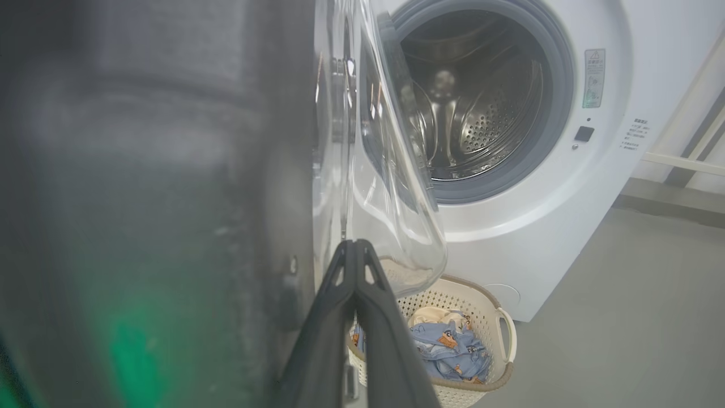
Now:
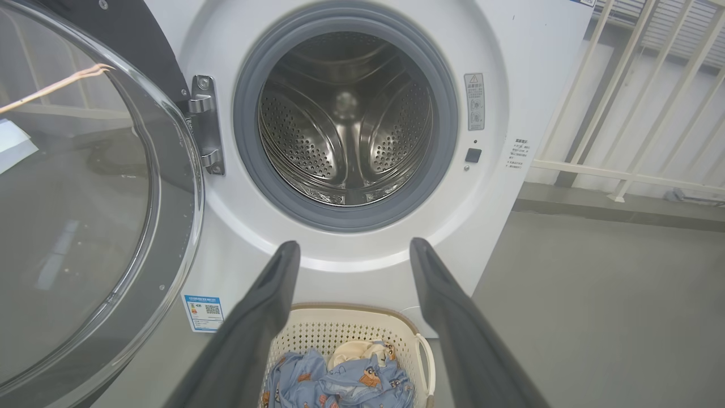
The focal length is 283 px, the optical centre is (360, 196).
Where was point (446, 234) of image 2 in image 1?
[541, 214]
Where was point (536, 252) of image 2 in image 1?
[634, 253]
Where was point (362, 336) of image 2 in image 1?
[441, 304]
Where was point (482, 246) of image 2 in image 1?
[579, 231]
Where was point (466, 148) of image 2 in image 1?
[577, 125]
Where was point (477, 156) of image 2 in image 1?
[588, 135]
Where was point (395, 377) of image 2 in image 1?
[471, 344]
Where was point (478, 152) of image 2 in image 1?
[590, 130]
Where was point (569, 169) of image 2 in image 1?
[686, 165]
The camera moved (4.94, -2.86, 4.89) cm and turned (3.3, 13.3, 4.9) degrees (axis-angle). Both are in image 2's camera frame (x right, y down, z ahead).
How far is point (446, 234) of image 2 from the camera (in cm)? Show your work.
Match in image 1: (541, 214)
Lens distortion: small
With the camera's turn undone = (541, 214) rotated by (-3.3, -13.3, -4.9) degrees = (461, 216)
Parallax in y = 216 - 234 = -18 px
Pixels from centre = 216 - 196 = 20 px
Depth = (focal length * move down - pixels from centre * move ahead) / parallax = (283 * (-2.86) - 20 * 4.89) / (-18) = (-809.38 - 97.8) / (-18) = -907.18 / (-18) = 50.4 cm
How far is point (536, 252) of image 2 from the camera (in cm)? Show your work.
Match in image 1: (634, 253)
Lens distortion: too large to triangulate
Depth: about 101.0 cm
